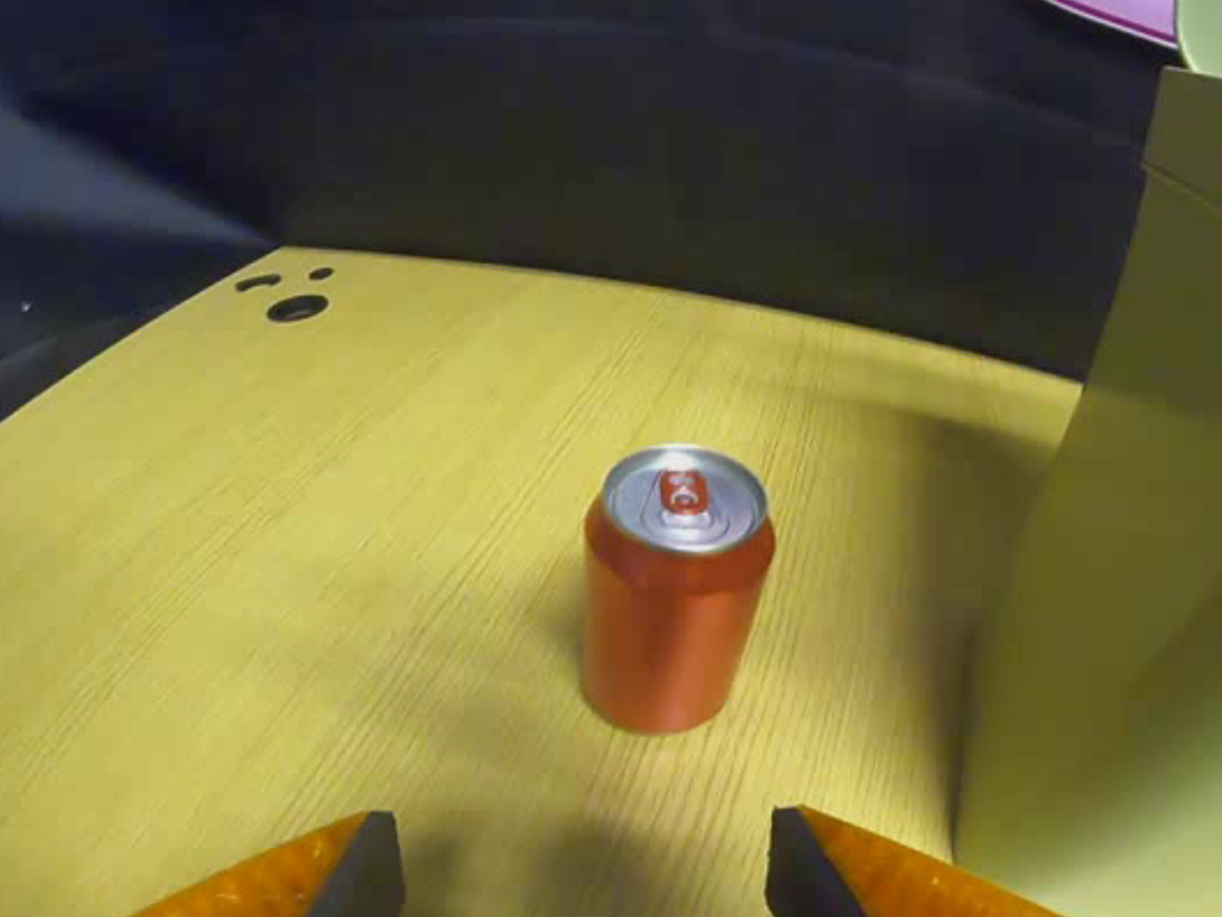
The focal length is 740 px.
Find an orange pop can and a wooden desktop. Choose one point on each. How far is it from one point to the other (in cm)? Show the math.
Orange pop can: pixel (675, 590), depth ≈ 22.8 cm
Wooden desktop: pixel (206, 636), depth ≈ 32.2 cm
Offset in the image plane ≈ 21.1 cm
Depth offset = 32.2 - 22.8 = 9.4 cm
Total distance = sqrt(offset in the image plane^2 + depth offset^2) = sqrt(21.1^2 + 9.4^2) = 23.1 cm
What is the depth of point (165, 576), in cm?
35.1
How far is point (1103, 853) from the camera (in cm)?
16.0
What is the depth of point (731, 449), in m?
0.42
